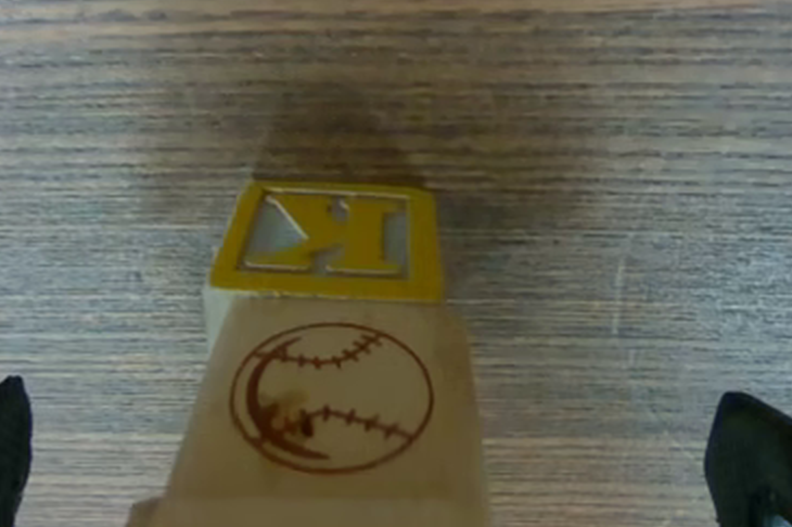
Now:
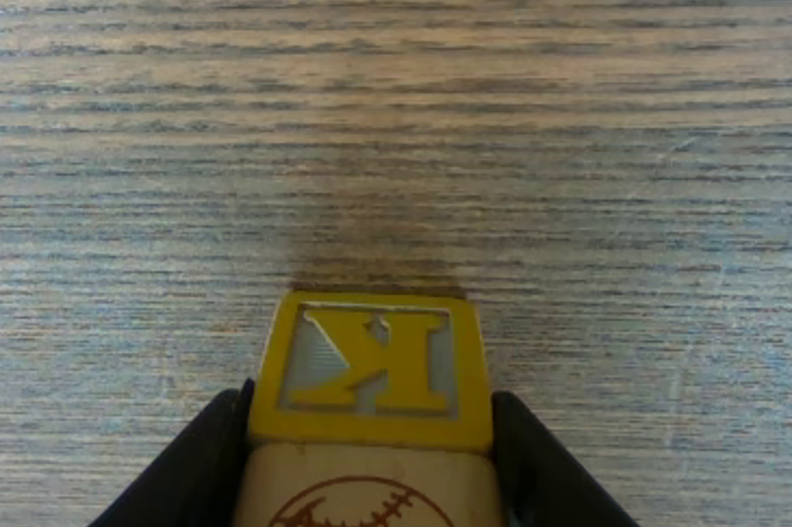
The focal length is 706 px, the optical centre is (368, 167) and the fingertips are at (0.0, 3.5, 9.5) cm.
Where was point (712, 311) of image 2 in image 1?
[654, 196]
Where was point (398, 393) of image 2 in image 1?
[354, 260]
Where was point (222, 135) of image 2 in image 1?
[179, 24]
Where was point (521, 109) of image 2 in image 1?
out of view
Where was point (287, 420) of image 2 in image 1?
[248, 278]
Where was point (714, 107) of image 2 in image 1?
out of view
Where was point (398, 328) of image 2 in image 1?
[356, 210]
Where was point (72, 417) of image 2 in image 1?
[44, 315]
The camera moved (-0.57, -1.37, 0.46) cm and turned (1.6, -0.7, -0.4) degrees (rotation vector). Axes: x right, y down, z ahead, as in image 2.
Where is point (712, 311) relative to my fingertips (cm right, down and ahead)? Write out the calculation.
In image 1: (654, 196)
Lens distortion: small
Corrected for the turn = (654, 196) rotated by (-1.6, 0.7, 0.4) degrees = (664, 218)
Parallax in y = 218 - 311 = -93 px
Pixels from centre = 218 - 167 = 51 px
Depth = (focal length * move down - pixels from centre * move ahead) / parallax = (706 * (-1.37) - 51 * 0.46) / (-93) = (-967.22 - 23.46) / (-93) = -990.68 / (-93) = 10.7 cm
Right of the camera = (x - centre x) * depth / focal length = (712 - 368) * 10.7 / 706 = 5.2 cm
Down from the camera = (y - centre y) * depth / focal length = (311 - 167) * 10.7 / 706 = 2.2 cm
Offset = (right, down, depth) - fingertips = (5.2, 2.2, 10.7) - (0.0, 3.5, 9.5) = (5.2, -1.3, 1.2) cm
Between the fingers? no
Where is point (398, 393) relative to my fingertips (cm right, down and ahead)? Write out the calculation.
In image 1: (354, 260)
Lens distortion: small
Corrected for the turn = (354, 260) rotated by (-1.6, 0.7, 0.4) degrees = (362, 280)
Parallax in y = 280 - 393 = -113 px
Pixels from centre = 280 - 167 = 113 px
Depth = (focal length * move down - pixels from centre * move ahead) / parallax = (706 * (-1.37) - 113 * 0.46) / (-113) = (-967.22 - 51.98) / (-113) = -1019.2 / (-113) = 9.0 cm
Right of the camera = (x - centre x) * depth / focal length = (398 - 368) * 9.0 / 706 = 0.4 cm
Down from the camera = (y - centre y) * depth / focal length = (393 - 167) * 9.0 / 706 = 2.9 cm
Offset = (right, down, depth) - fingertips = (0.4, 2.9, 9.0) - (0.0, 3.5, 9.5) = (0.4, -0.6, -0.5) cm
Between the fingers? yes
